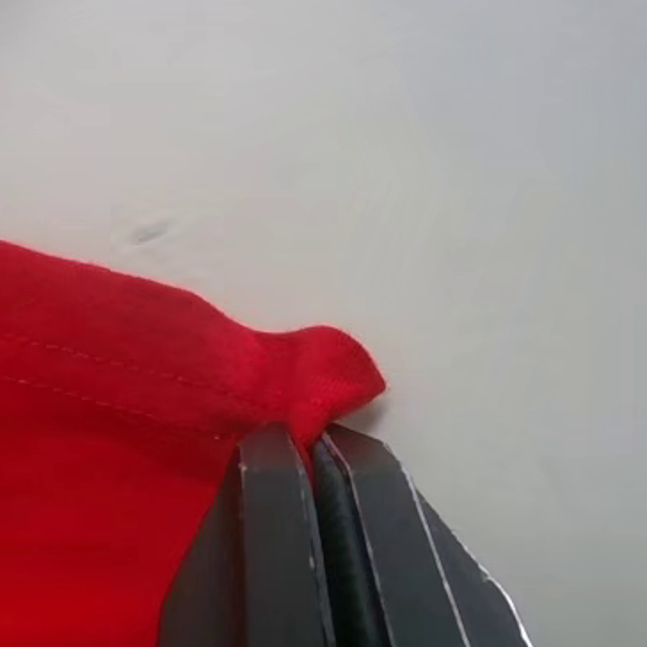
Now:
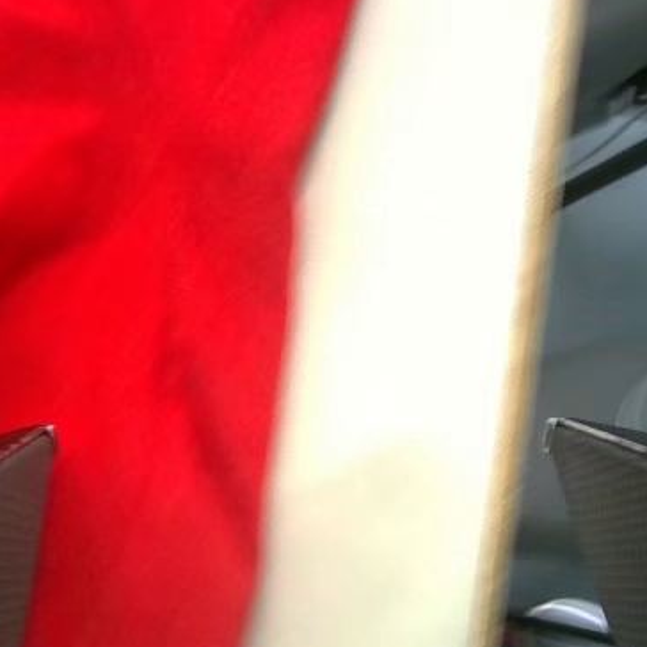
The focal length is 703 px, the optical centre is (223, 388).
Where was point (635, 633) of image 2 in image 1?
on the gripper
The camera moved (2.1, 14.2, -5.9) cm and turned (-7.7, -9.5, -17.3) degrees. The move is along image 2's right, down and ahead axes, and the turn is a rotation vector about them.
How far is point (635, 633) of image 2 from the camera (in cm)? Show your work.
Same point in image 1: it moves with the camera, so can't triangulate
Estimated depth ≈ 8.1 cm
